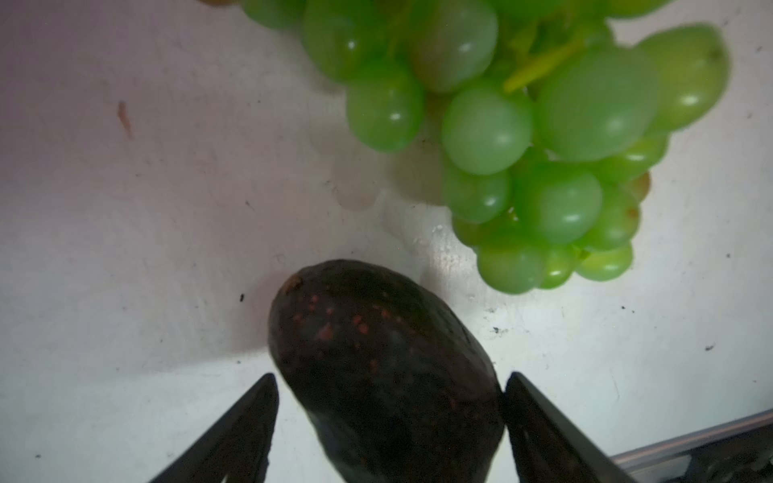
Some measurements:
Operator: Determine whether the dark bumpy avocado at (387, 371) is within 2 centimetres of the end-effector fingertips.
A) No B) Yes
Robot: A
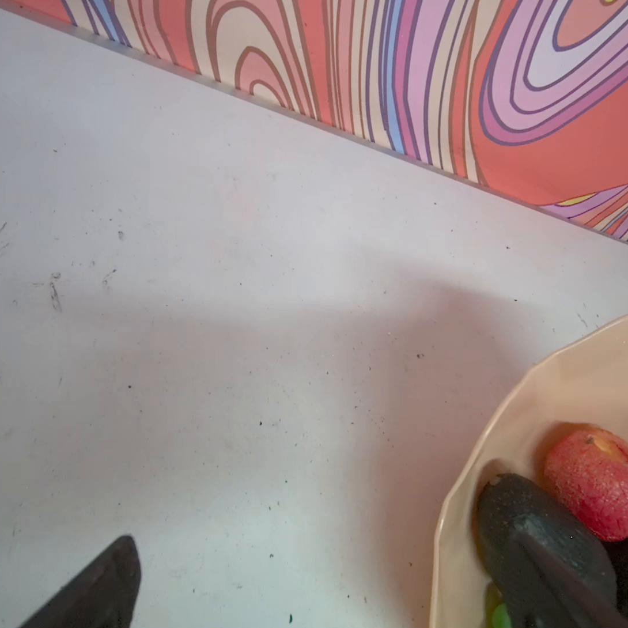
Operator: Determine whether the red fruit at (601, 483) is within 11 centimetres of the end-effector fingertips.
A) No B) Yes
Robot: A
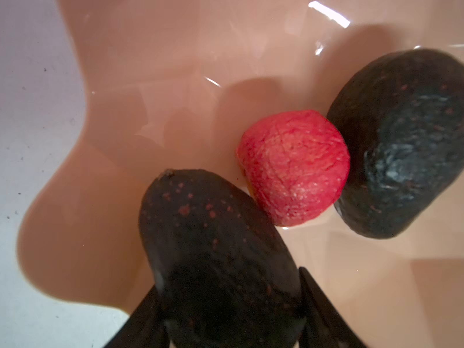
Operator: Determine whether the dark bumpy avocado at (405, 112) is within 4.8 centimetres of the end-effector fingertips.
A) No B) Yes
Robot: A
